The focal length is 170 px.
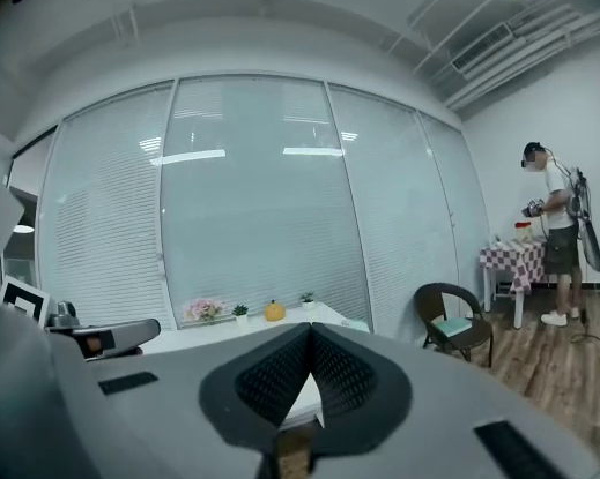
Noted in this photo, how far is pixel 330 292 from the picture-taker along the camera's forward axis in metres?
0.952

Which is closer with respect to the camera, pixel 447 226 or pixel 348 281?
pixel 348 281

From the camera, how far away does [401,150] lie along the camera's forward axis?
4.011 feet

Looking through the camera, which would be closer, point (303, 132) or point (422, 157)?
point (303, 132)

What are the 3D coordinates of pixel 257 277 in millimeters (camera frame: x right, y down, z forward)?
(-218, 193, 867)

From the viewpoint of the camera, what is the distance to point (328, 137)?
1.056 meters

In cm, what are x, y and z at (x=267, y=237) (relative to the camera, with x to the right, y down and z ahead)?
(-16.8, -1.2, 90.2)

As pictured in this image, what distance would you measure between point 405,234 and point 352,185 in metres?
0.530

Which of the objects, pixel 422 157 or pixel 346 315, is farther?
pixel 422 157

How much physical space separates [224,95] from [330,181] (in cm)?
91.3

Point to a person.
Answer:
(556, 237)

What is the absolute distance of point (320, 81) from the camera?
1.093 m

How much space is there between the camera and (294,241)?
0.933 metres

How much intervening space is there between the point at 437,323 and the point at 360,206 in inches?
39.83

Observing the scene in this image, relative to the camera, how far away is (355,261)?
1.004 meters

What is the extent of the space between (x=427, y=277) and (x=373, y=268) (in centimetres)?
55.5

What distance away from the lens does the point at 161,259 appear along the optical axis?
733mm

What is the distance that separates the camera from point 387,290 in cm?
103.6
